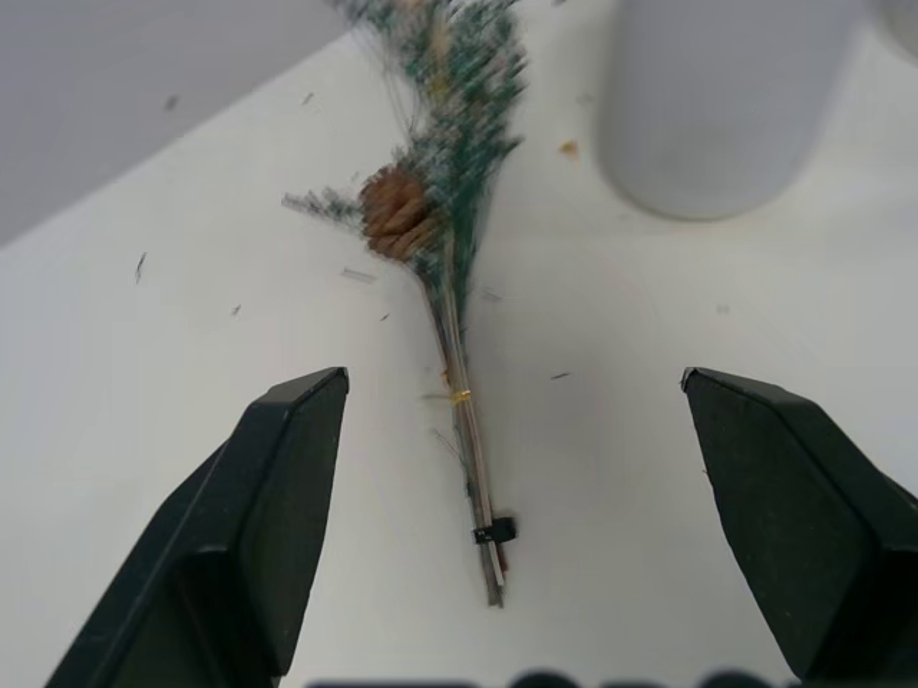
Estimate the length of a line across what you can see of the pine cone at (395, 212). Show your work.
Real span ≈ 2.6 cm
Endpoints: (366, 225), (426, 200)
Apparent span = √((426 − 366)² + (225 − 200)²) = 65 px
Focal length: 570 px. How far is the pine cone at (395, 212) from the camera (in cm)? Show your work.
Depth = focal length × real span / apparent span = 570 × 2.6 / 65 = 22.8 cm
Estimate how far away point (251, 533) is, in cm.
6.1
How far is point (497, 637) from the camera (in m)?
0.193
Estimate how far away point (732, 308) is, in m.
0.210
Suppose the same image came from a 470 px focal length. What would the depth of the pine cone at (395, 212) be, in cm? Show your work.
Depth = focal length × real span / apparent span = 470 × 2.6 / 65 = 18.8 cm
